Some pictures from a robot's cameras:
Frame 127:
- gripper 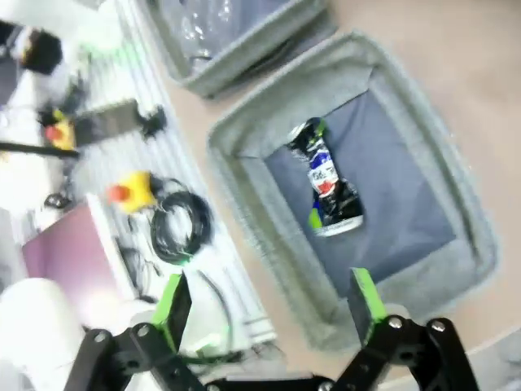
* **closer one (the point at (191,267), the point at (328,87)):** point at (328,87)
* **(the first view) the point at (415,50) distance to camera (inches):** 11.7
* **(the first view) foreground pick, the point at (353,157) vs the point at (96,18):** point at (353,157)
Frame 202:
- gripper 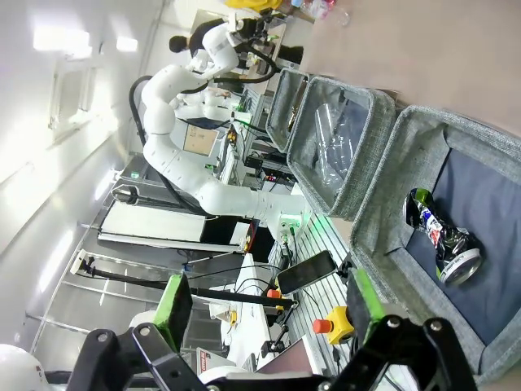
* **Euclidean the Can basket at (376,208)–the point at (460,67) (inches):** 10.0
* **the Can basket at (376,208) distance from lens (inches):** 16.0
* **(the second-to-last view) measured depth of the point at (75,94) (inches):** 29.9
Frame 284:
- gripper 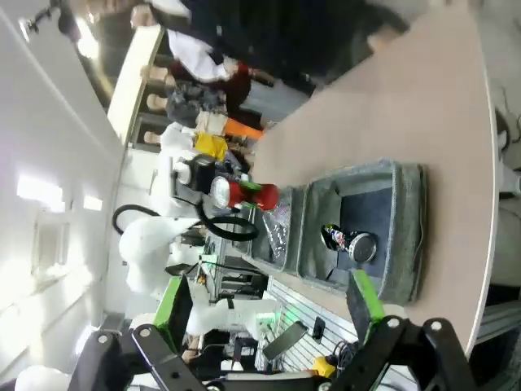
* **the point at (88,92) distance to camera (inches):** 138.0
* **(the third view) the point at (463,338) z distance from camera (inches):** 11.8
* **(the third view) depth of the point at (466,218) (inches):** 13.4
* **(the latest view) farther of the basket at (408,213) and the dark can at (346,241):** dark can
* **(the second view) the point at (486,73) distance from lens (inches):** 11.2
